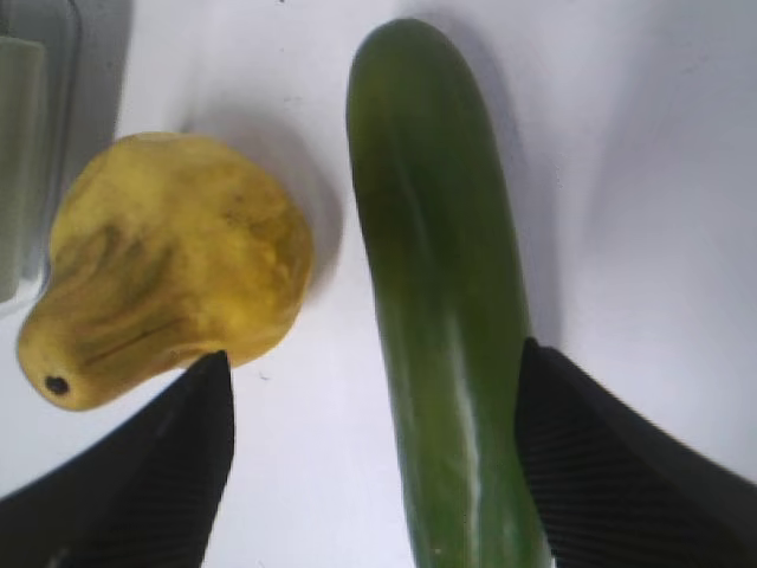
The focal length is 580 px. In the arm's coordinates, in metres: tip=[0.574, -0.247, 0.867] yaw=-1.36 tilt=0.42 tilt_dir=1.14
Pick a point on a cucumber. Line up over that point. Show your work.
Cucumber: pixel (438, 297)
Going straight down, the gripper lands at: (413, 340)
Offset right in the image ~ 0.006 m
Offset up in the image ~ 0.012 m
Image right, in the arm's axes = (cos(yaw), sin(yaw)) = (cos(-1.36), sin(-1.36)) = (0.209, -0.978)
Image up, in the arm's axes = (-sin(yaw), cos(yaw)) = (0.978, 0.209)
Move = offset right * image right + offset up * image up = 0.006 * (0.209, -0.978) + 0.012 * (0.978, 0.209) = (0.013, -0.003) m
New position = tip + move = (0.574, -0.247) + (0.013, -0.003) = (0.587, -0.250) m
Distance to move = sqrt(0.013**2 + (-0.003)**2) = 0.013 m
Lined up before the move (within 0.02 m)? 0.013 < 0.02, so yes
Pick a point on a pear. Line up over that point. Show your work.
Pear: pixel (179, 272)
Going straight down, the gripper lands at: (413, 340)
Offset right in the image ~ -0.056 m
Offset up in the image ~ 0.018 m
Image right, in the arm's axes = (cos(yaw), sin(yaw)) = (cos(-1.36), sin(-1.36)) = (0.209, -0.978)
Image up, in the arm's axes = (-sin(yaw), cos(yaw)) = (0.978, 0.209)
Move = offset right * image right + offset up * image up = -0.056 * (0.209, -0.978) + 0.018 * (0.978, 0.209) = (0.006, 0.059) m
New position = tip + move = (0.574, -0.247) + (0.006, 0.059) = (0.580, -0.188) m
Distance to move = sqrt(0.006**2 + 0.059**2) = 0.059 m
Lined up before the move (within 0.02 m)? 0.059 >= 0.02, so no
